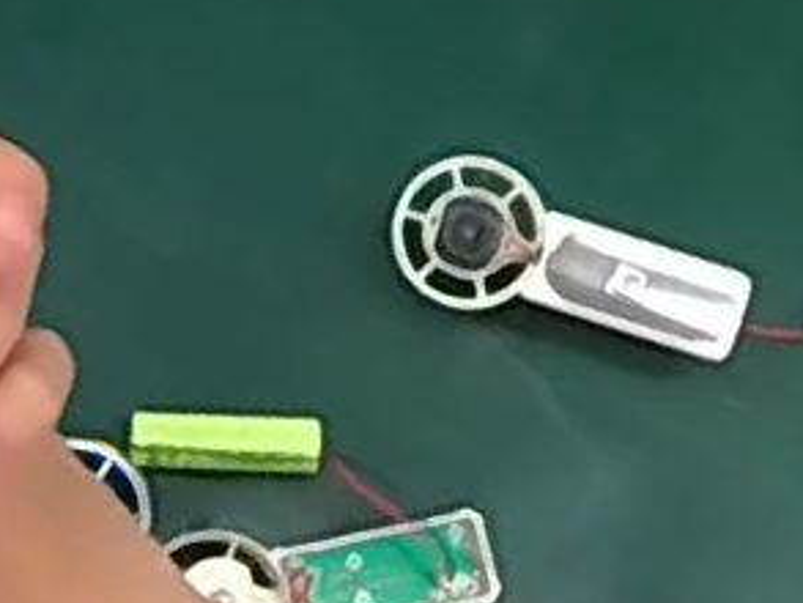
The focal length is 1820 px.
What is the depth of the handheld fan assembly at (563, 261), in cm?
48.7
